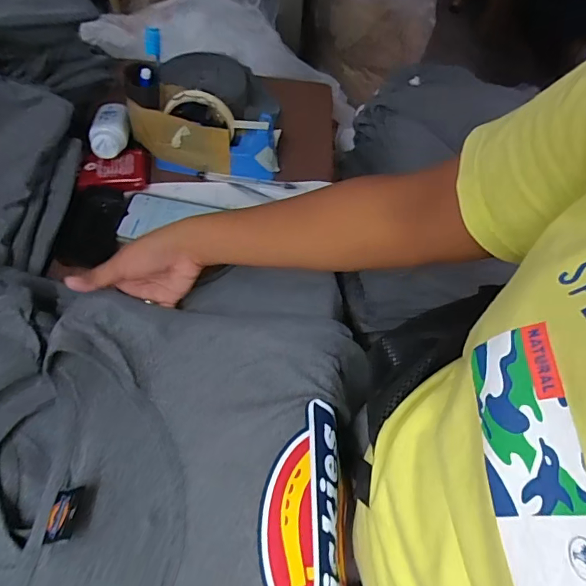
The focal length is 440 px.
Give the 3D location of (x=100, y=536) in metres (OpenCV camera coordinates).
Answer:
(-0.159, 0.201, 0.360)

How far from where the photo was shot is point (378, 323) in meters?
0.593

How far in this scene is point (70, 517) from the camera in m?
0.349

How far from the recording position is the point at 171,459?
40.4cm

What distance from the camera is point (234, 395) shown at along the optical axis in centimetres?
43.8

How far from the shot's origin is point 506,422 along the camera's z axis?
0.192m

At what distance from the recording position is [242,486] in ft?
1.309

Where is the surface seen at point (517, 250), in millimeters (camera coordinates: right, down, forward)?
(146, -27, 282)

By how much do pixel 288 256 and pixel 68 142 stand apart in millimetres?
338

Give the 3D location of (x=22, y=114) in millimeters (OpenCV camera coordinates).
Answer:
(-307, -202, 493)

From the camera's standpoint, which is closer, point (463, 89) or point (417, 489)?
point (417, 489)

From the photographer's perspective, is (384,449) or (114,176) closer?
(384,449)

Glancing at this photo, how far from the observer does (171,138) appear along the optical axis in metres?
0.552

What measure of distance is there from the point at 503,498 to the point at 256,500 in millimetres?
264

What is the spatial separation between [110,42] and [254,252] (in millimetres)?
611

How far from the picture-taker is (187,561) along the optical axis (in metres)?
0.362

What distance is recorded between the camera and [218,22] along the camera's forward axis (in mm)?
792

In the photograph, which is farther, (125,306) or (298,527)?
(125,306)

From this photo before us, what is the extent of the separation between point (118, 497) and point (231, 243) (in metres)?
0.245

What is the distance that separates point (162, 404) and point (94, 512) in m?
0.104

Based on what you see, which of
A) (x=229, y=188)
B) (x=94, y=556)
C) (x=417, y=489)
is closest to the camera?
(x=417, y=489)

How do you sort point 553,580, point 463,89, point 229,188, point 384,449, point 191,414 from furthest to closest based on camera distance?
1. point 463,89
2. point 229,188
3. point 191,414
4. point 384,449
5. point 553,580

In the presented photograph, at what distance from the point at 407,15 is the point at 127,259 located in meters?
1.169
